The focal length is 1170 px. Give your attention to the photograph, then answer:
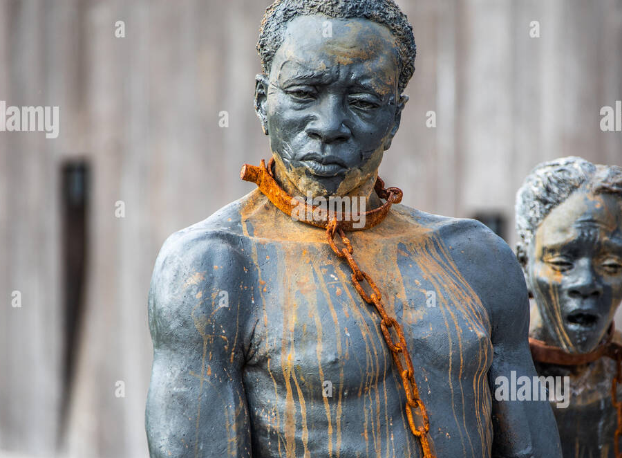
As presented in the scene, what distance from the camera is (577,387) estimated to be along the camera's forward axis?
385 centimetres

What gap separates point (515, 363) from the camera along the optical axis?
2913mm

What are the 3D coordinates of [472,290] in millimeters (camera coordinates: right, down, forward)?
(399, 153, 2880)

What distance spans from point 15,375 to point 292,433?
14.3ft

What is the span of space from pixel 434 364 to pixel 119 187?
13.2 ft

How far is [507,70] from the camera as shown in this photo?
6237 mm

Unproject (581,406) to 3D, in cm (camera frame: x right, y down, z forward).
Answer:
(89, 58, 383)

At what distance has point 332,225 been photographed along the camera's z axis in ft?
9.14

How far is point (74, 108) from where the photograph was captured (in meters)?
6.50

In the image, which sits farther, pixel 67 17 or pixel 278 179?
pixel 67 17

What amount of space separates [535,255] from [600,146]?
2.55 m

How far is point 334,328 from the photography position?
8.60 ft

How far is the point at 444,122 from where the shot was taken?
6239 millimetres

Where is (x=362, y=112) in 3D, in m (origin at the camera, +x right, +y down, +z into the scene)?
(0.12, -0.27, 2.74)

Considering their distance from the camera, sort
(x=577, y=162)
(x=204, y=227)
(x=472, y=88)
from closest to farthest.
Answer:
(x=204, y=227)
(x=577, y=162)
(x=472, y=88)

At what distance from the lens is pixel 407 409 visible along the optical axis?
2664mm

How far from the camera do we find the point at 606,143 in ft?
20.4

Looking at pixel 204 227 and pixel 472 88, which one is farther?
pixel 472 88

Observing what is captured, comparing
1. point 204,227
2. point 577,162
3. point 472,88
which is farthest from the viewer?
point 472,88

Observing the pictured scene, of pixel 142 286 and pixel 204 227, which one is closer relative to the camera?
pixel 204 227

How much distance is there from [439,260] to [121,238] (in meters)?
3.81

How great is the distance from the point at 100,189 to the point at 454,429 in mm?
4142

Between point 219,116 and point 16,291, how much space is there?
154cm
